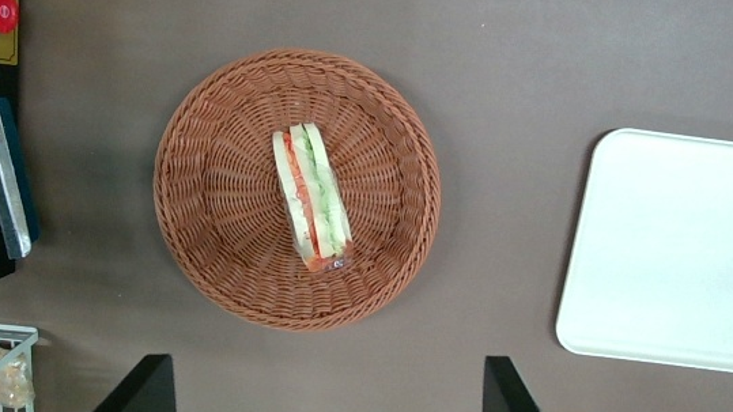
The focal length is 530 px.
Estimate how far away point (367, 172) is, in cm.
56.7
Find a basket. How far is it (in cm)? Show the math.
Position in the image: (219, 201)
Opposite edges: (155, 189), (439, 189)
Size in the image = 439 - 155 = 284 px
True size ≈ 29.0 cm
Depth = focal length · true size / size in the image = 530 · 29.0 / 284 = 54.1 cm
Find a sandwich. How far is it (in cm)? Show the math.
Position in the image: (316, 208)
Opposite edges: (286, 204), (338, 191)
Size in the image = √((338 - 286)² + (204 - 191)²) = 54 px
True size ≈ 4.9 cm
Depth = focal length · true size / size in the image = 530 · 4.9 / 54 = 48.1 cm
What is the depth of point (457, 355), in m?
0.63
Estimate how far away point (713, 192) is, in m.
0.58
